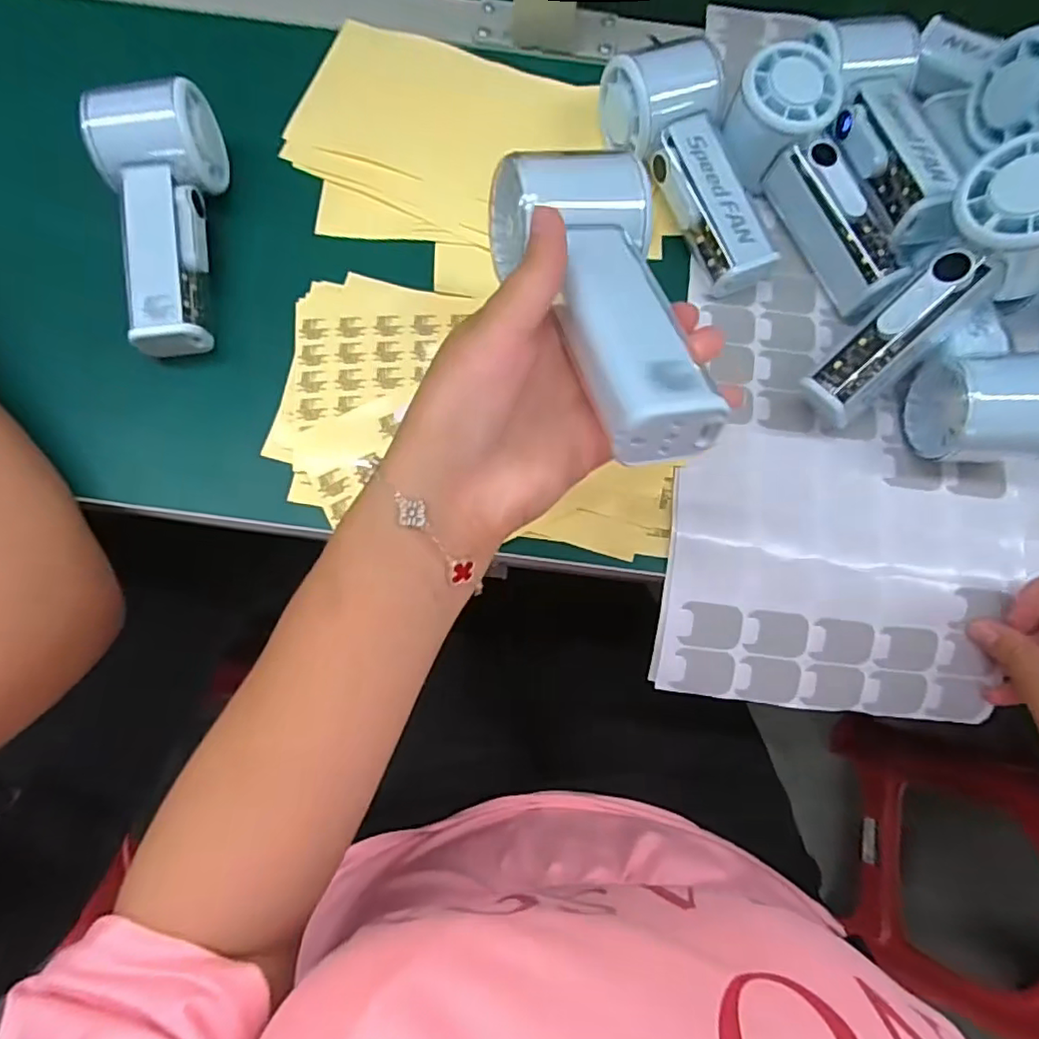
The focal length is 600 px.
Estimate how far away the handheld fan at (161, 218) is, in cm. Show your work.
Opposite edges: (141, 83), (203, 355)
Real size ≈ 15.9 cm
Apparent size = √((203 - 141)² + (355 - 83)²) = 279 px
Depth = focal length × real size / apparent size = 600 × 15.9 / 279 = 34.2 cm
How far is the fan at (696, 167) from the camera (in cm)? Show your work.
Opposite edges: (647, 47), (724, 295)
Real size ≈ 15.6 cm
Apparent size = √((724 - 647)² + (295 - 47)²) = 260 px
Depth = focal length × real size / apparent size = 600 × 15.6 / 260 = 36.0 cm
